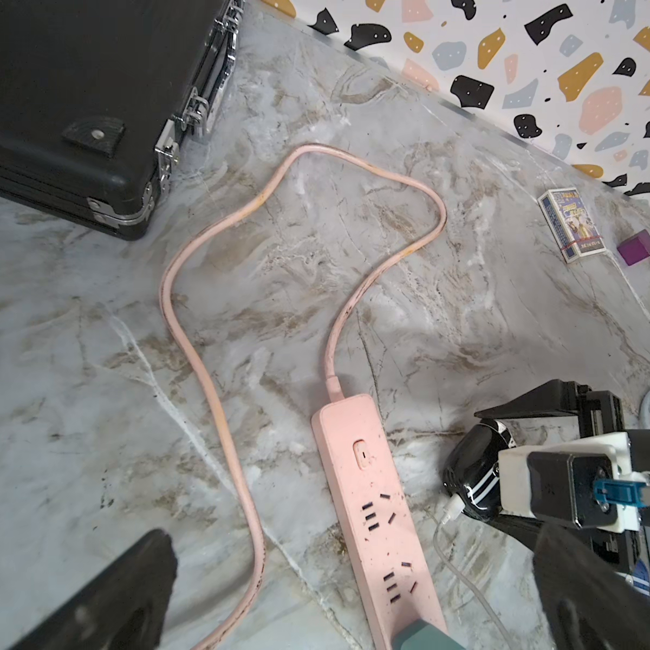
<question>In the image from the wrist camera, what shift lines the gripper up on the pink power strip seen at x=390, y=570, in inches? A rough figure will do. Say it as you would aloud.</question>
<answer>right: one inch; down: six inches</answer>
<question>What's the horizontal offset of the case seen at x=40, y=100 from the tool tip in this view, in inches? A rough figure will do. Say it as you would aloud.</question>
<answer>left: seven inches</answer>
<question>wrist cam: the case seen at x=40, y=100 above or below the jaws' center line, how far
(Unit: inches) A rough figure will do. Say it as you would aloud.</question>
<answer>up: four inches</answer>
